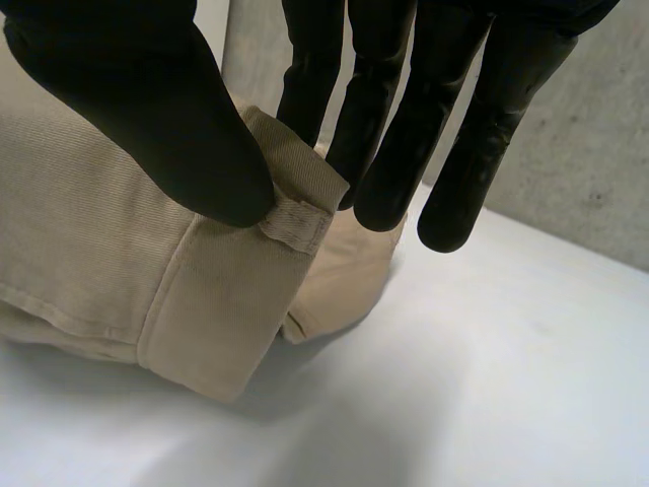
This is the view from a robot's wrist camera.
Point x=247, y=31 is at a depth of 33.7 inches.
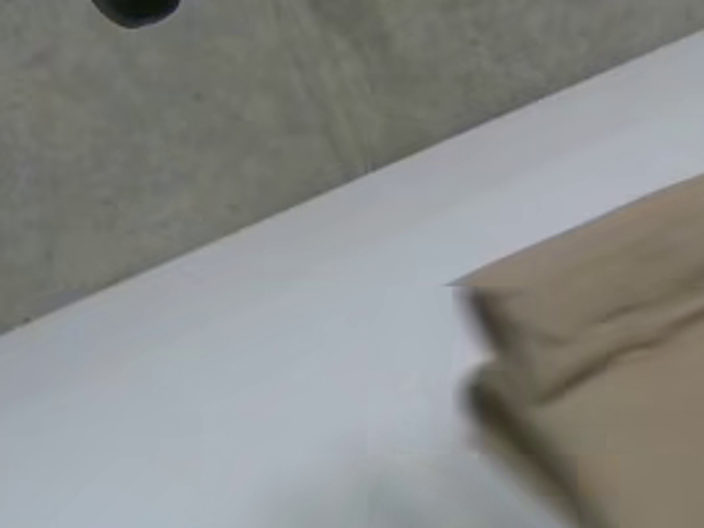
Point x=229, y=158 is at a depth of 27.4 inches.
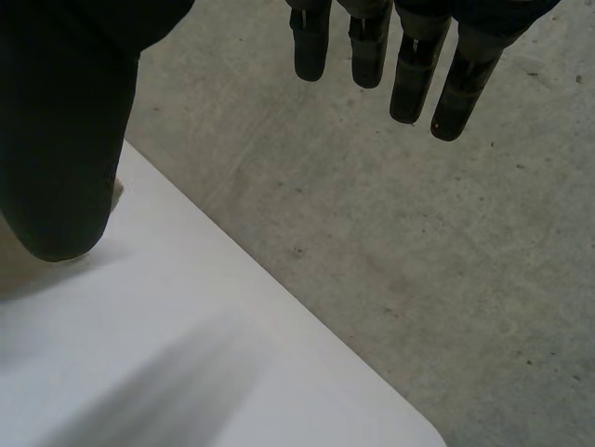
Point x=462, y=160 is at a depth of 24.6 inches.
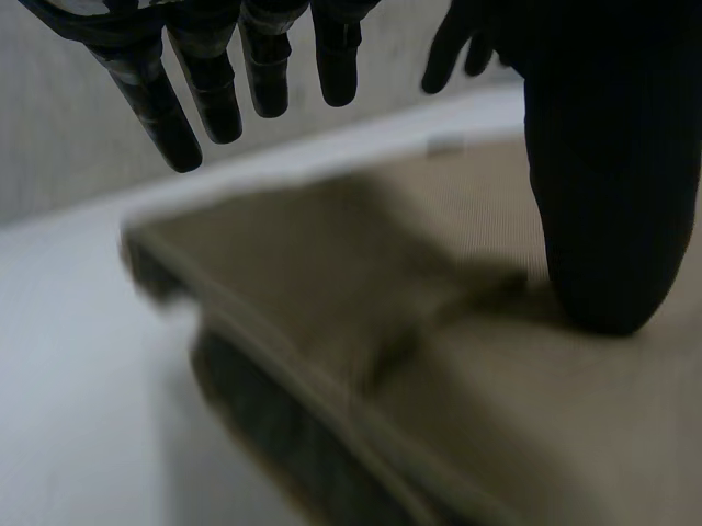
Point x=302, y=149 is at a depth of 28.5 inches.
